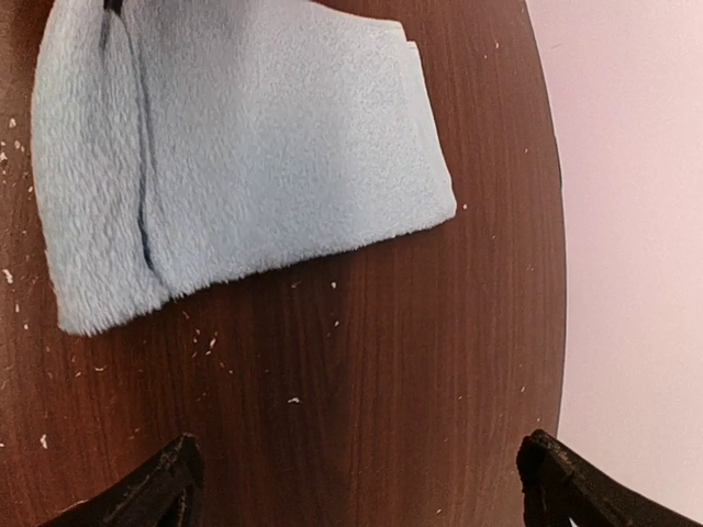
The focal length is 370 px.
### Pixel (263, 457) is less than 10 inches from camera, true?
Yep.

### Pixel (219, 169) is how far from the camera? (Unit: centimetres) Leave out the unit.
15.3

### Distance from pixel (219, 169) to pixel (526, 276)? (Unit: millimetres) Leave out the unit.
340

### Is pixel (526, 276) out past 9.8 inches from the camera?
Yep.

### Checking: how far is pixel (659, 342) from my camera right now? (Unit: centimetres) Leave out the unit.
37.8

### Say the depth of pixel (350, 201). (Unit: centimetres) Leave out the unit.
20.4

